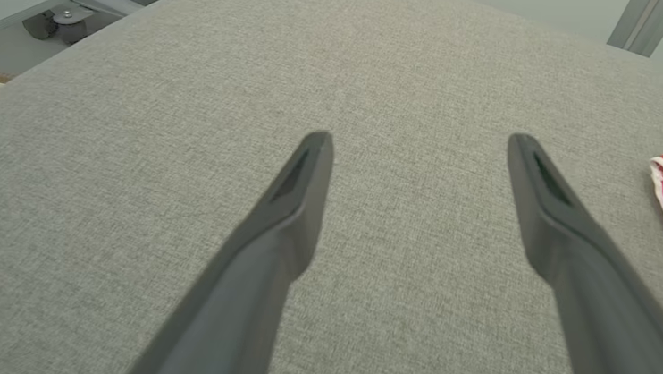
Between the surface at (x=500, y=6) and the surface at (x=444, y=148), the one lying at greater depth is the surface at (x=500, y=6).
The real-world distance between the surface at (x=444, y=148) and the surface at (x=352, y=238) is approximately 0.086 m.
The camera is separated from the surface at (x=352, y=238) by 0.223 m.
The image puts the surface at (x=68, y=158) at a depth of 0.246 m.
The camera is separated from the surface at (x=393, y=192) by 0.241 m.
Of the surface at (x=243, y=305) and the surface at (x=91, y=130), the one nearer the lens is the surface at (x=243, y=305).
